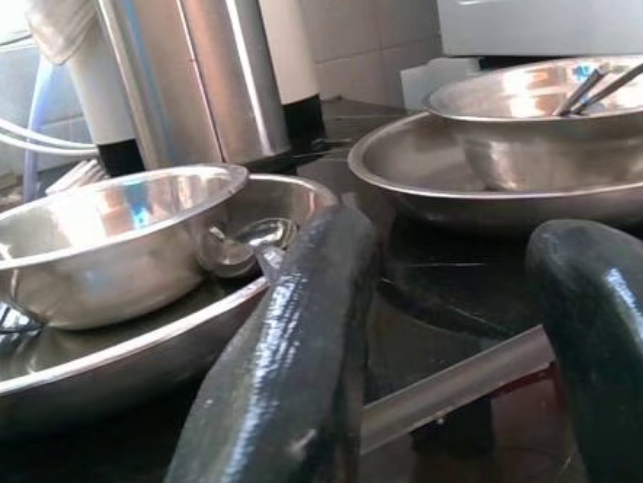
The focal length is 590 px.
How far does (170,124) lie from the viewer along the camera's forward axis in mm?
420

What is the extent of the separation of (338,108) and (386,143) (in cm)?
33.3

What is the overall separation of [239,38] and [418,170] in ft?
0.583

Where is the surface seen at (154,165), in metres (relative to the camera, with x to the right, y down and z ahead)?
(-0.118, -0.056, 0.434)

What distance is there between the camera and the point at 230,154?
434 mm

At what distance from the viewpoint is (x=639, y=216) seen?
225mm

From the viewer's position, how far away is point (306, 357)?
0.063 m

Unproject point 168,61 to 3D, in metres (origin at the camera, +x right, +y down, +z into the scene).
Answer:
(-0.104, -0.123, 0.407)

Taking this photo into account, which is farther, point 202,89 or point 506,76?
point 202,89

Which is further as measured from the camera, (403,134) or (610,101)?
(403,134)

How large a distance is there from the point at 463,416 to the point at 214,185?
154mm

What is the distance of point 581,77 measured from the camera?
323mm

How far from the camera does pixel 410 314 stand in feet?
0.686

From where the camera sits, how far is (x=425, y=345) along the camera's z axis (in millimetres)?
192

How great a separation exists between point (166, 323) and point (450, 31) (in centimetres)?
45.3

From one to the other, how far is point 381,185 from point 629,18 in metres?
0.249

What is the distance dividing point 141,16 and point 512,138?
0.887ft

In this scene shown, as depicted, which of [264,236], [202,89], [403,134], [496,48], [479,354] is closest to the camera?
[479,354]

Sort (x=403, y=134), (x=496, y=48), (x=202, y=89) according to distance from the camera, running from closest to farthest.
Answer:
1. (x=403, y=134)
2. (x=202, y=89)
3. (x=496, y=48)

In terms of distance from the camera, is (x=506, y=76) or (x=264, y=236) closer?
(x=264, y=236)

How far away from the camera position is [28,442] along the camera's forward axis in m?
0.185

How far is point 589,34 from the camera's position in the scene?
414 millimetres

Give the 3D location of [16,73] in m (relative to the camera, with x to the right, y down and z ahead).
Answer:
(-0.290, -0.161, 0.583)
